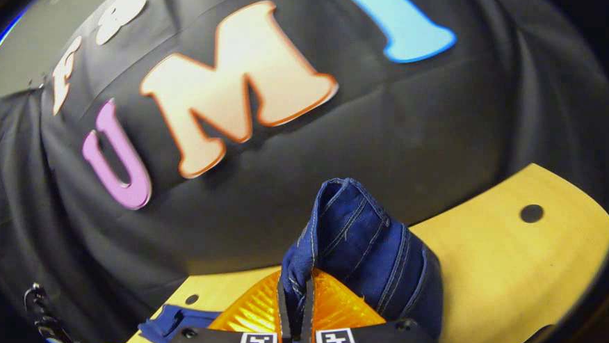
<question>What's the depth of the bunched waist fabric at (360, 243) in this frame? (Unit: millimetres)</question>
<answer>145 mm</answer>
<question>Tell me the distance between the camera and the spot at (353, 317). (Unit: millimetres)</question>
<answer>78 mm</answer>
<question>Pick the nearer of the spot at (117, 253) and the spot at (409, 120).</question>
<answer>the spot at (409, 120)</answer>
